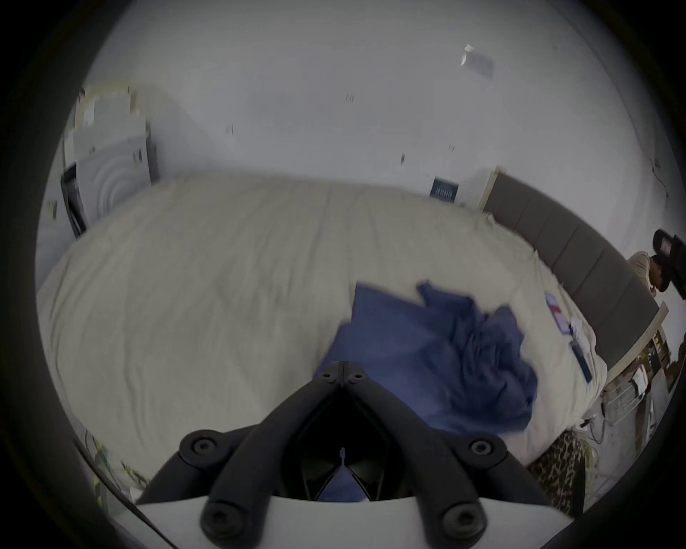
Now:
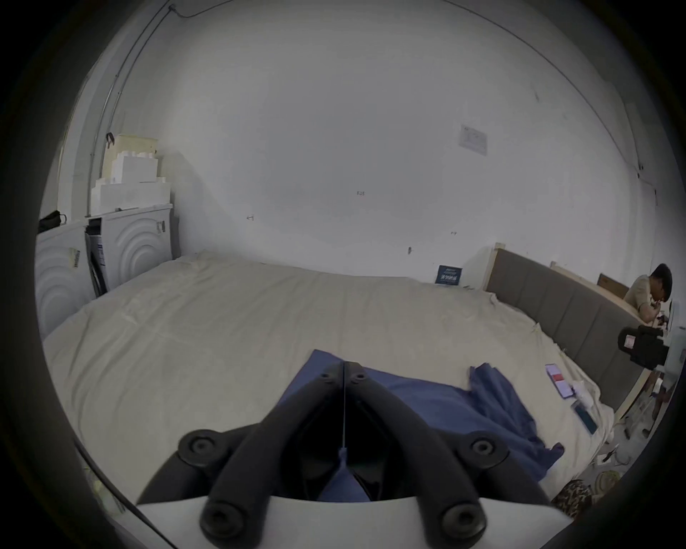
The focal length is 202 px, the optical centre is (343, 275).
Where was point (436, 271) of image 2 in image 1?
[431, 183]
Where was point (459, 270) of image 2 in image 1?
[455, 187]
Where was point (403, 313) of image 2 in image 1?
[392, 214]
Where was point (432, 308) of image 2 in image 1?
[424, 214]
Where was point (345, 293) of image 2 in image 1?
[329, 194]
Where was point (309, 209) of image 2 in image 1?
[293, 114]
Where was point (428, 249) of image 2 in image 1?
[423, 160]
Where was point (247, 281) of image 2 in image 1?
[225, 189]
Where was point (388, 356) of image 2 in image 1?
[372, 249]
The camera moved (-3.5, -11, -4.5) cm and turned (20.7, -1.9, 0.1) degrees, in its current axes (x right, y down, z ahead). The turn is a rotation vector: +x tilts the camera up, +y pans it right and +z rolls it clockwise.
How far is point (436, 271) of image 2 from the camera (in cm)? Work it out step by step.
In image 1: (431, 183)
Lens distortion: too large to triangulate
Depth by eye ≈ 119.7 cm
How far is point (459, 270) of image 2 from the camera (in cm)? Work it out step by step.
In image 1: (455, 187)
Lens distortion: too large to triangulate
Depth by eye ≈ 119.4 cm
